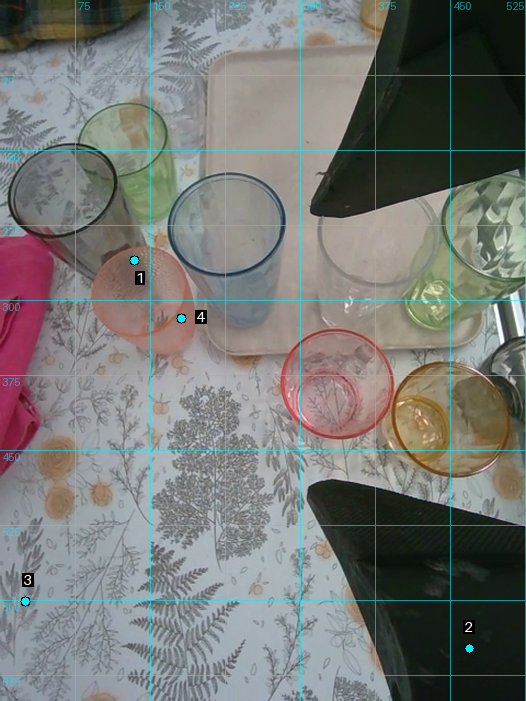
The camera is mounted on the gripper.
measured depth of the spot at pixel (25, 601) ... 0.369 meters
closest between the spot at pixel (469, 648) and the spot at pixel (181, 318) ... the spot at pixel (469, 648)
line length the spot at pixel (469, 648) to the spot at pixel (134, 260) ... 0.348 meters
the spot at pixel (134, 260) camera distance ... 0.359 meters
